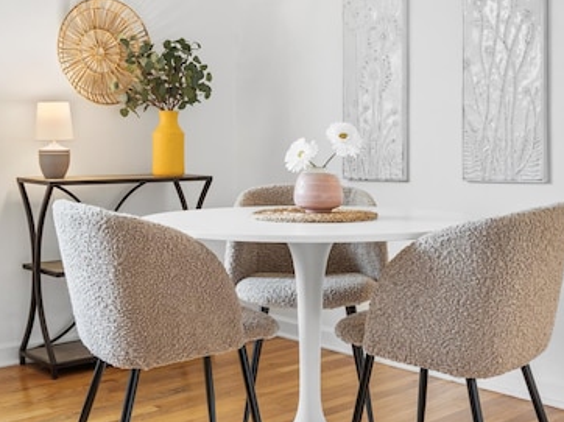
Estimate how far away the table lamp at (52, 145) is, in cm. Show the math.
Edge pixels: (54, 101), (54, 180)
Physical size ≈ 34.8 cm
Size in the image = 180 − 101 = 79 px
Focal length ≈ 840 px
Depth = focal length × physical size / size in the image = 840 × 34.8 / 79 = 370.0 cm
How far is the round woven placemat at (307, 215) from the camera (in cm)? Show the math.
Edge pixels: (253, 214), (378, 214)
Physical size ≈ 36.8 cm
Size in the image = 378 − 253 = 125 px
Depth = focal length × physical size / size in the image = 840 × 36.8 / 125 = 247.3 cm
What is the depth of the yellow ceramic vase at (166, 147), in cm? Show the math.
Edge pixels: (168, 110), (168, 177)
Physical size ≈ 31.9 cm
Size in the image = 177 − 110 = 67 px
Depth = focal length × physical size / size in the image = 840 × 31.9 / 67 = 399.9 cm
